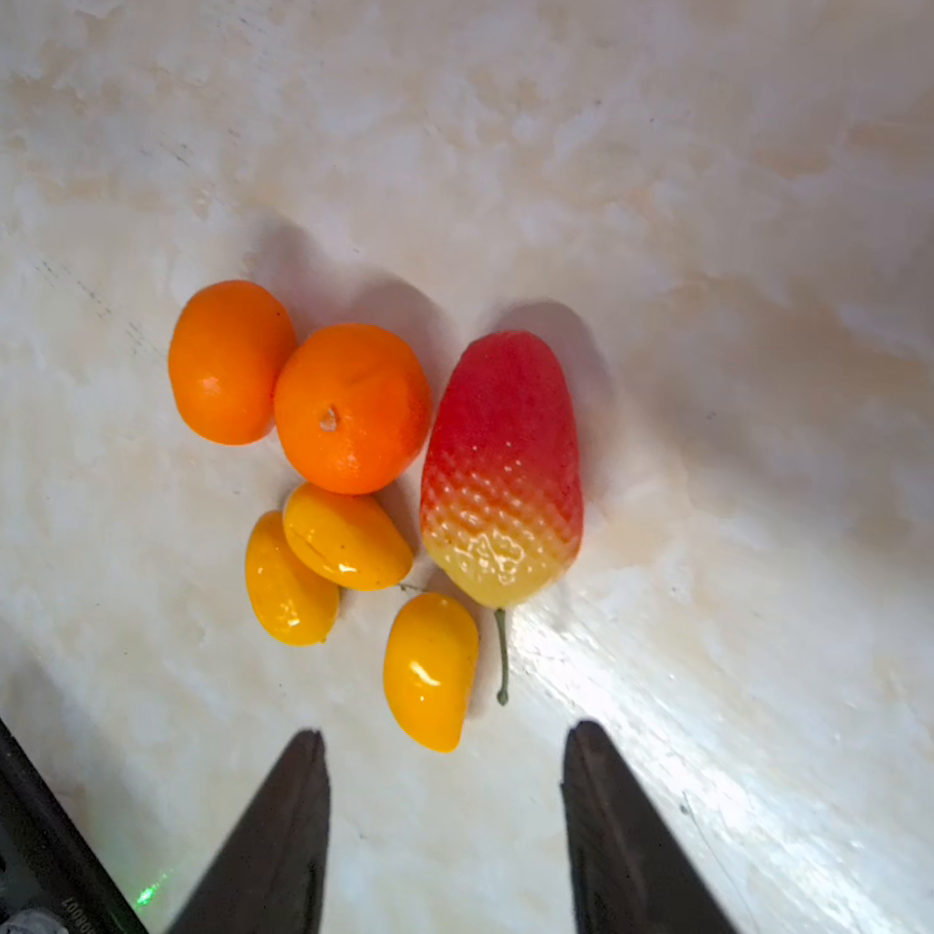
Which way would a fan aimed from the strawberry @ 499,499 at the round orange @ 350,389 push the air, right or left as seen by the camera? Left
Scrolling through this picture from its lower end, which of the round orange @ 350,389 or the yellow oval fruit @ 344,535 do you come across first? The yellow oval fruit
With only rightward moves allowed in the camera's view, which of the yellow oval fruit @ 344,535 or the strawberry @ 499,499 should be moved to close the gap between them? The yellow oval fruit
